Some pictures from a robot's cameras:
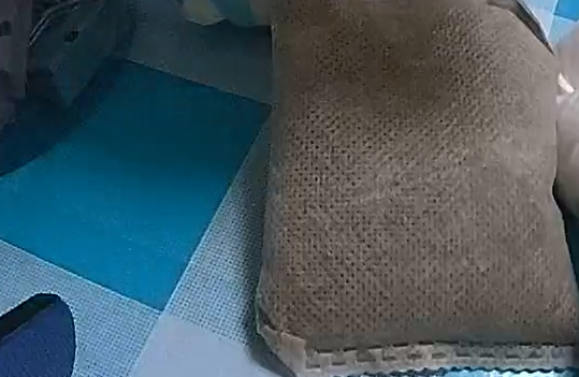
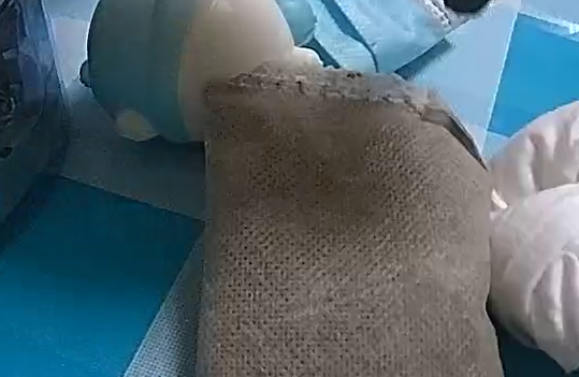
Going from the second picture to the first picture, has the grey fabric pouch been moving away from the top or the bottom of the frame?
The bottom
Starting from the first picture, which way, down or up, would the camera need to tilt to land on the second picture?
Up
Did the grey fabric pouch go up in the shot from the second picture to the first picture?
Yes
